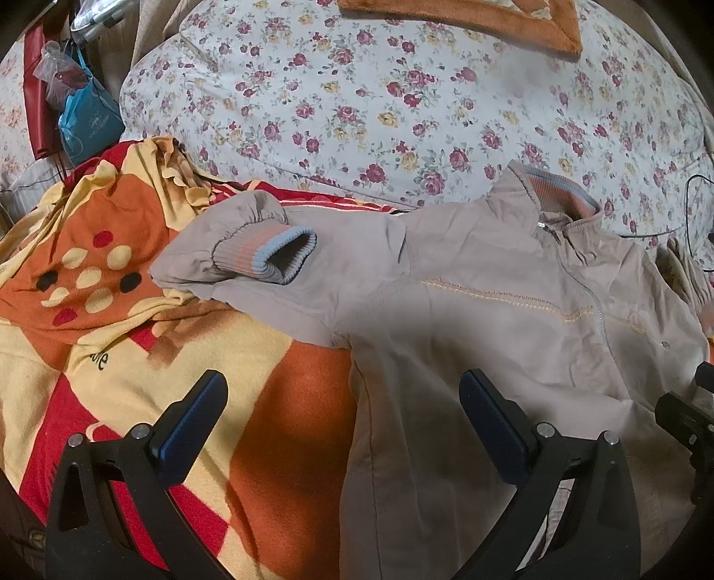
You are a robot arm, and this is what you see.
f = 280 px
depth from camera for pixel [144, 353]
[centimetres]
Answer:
roughly 17.9 cm
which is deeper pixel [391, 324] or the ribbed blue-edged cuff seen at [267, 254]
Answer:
the ribbed blue-edged cuff seen at [267, 254]
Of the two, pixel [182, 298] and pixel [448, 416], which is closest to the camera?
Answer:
pixel [448, 416]
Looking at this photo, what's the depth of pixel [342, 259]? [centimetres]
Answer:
roughly 18.5 cm
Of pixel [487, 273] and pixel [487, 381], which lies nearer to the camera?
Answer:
pixel [487, 381]
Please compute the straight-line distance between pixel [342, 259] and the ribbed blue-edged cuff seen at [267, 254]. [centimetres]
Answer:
roughly 5.0 cm
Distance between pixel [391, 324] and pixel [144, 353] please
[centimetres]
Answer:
roughly 19.5 cm
